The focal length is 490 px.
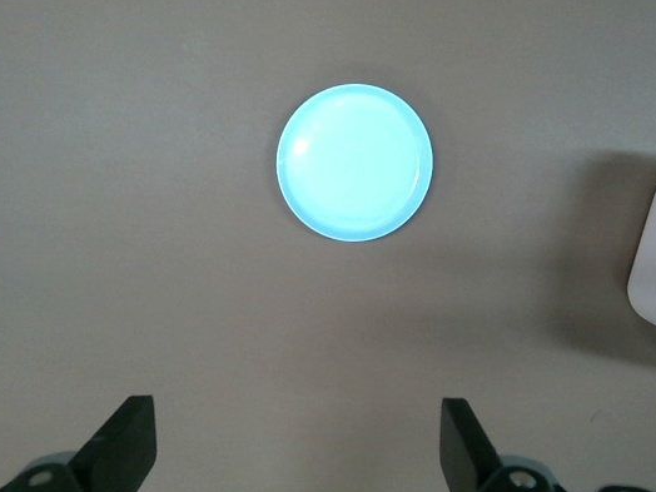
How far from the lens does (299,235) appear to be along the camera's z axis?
1.996 feet

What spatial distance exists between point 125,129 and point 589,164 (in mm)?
571

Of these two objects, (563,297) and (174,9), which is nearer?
(174,9)

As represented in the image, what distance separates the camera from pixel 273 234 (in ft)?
1.998

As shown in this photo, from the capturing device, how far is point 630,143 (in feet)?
1.923

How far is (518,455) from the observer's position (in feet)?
2.106

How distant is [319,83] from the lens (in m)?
0.583

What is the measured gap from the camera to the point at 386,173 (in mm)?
590

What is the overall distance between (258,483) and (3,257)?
0.447 m

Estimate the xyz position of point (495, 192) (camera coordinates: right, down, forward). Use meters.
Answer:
(0.206, -0.067, 0.597)

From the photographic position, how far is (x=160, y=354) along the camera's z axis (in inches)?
24.87

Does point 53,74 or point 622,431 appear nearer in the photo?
point 53,74

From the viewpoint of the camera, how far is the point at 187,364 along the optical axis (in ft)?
2.076

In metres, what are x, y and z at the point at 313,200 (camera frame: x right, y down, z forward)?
(-0.017, -0.055, 0.597)

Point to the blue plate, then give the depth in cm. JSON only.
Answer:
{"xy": [356, 163], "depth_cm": 59.0}

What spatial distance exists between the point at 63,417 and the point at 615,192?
77.0 cm

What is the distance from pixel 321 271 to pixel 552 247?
29.2cm
